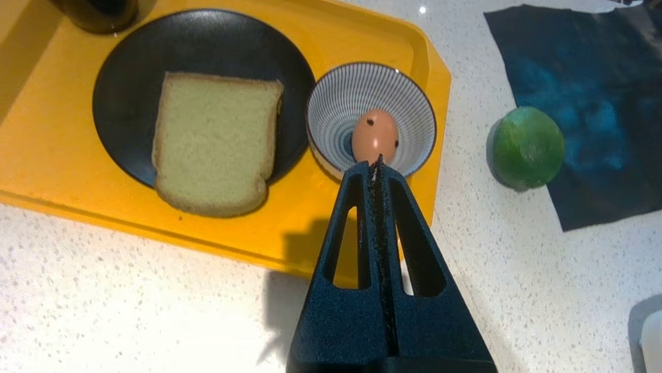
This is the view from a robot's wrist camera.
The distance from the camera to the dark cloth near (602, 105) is 0.428 m.
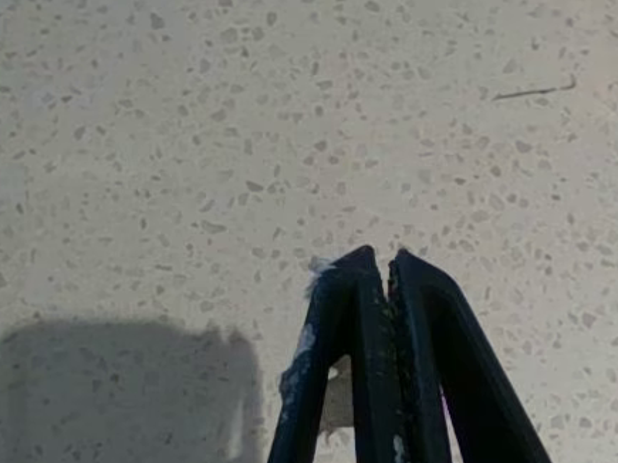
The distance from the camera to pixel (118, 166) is 0.264 m.
